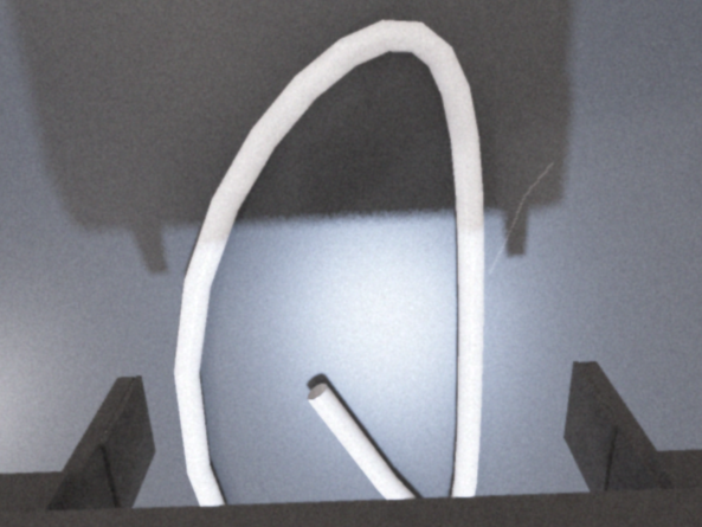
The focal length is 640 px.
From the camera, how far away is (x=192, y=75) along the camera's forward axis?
157 millimetres

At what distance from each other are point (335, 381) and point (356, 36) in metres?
0.099

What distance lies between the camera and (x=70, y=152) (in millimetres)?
163

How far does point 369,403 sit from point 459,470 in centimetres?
3.6

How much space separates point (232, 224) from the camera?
0.171 metres

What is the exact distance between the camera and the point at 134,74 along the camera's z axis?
0.156 meters

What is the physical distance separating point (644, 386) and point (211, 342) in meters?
0.133

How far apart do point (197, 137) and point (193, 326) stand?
0.051 m

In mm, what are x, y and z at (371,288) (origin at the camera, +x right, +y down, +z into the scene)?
(6, 7, 180)

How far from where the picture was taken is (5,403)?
191 mm

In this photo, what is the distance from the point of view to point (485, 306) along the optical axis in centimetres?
18.3

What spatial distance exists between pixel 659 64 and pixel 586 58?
0.062 ft

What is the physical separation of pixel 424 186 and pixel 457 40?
3.7 centimetres

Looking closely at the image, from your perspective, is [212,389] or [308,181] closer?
[308,181]

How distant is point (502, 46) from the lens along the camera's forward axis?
0.511 ft

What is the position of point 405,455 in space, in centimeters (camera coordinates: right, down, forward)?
(1.7, 6.1, 20.3)

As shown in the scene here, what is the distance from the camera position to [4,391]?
19.0 centimetres

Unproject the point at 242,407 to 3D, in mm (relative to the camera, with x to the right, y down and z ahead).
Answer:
(-33, 44, 194)

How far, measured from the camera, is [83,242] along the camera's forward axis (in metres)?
0.172

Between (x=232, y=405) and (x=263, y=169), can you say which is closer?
(x=263, y=169)
